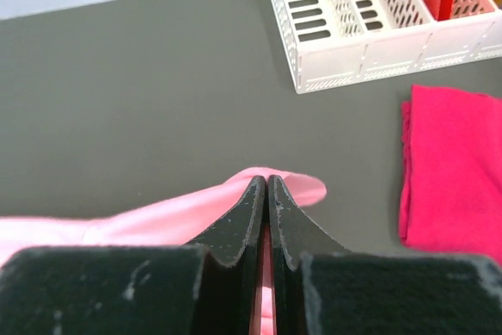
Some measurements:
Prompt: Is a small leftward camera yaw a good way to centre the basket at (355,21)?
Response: no

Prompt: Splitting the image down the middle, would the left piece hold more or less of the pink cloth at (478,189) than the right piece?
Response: less

